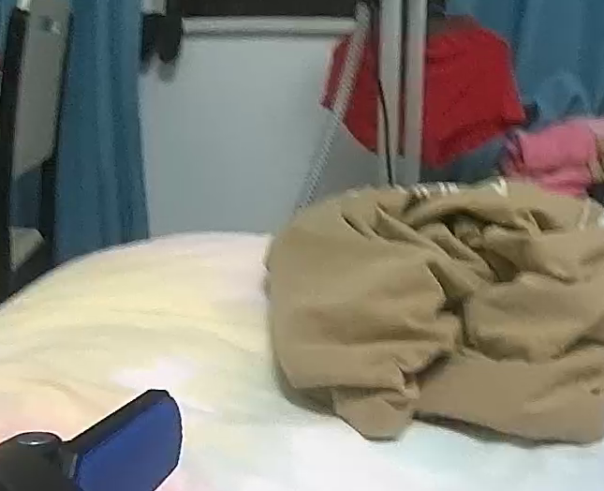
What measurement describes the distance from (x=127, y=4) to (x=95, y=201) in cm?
55.5

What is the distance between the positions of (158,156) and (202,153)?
0.449 feet

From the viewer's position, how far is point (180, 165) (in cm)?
198.7

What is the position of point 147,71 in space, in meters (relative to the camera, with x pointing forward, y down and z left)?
(1.920, -0.490, 0.451)

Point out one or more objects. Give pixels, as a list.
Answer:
- tan garment (457, 310)
- chair (7, 179)

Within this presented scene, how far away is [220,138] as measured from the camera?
1947 mm

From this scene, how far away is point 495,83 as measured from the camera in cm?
129.3

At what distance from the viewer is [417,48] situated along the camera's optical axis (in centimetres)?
128.3

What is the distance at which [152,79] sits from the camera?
193.0 cm

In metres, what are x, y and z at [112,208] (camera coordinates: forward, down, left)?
(1.914, -0.101, 0.536)

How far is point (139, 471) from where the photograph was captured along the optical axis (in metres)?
0.12

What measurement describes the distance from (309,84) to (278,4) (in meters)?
0.26

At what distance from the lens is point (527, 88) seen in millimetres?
1559

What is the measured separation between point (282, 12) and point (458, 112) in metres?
0.79

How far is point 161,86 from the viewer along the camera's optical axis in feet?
6.34
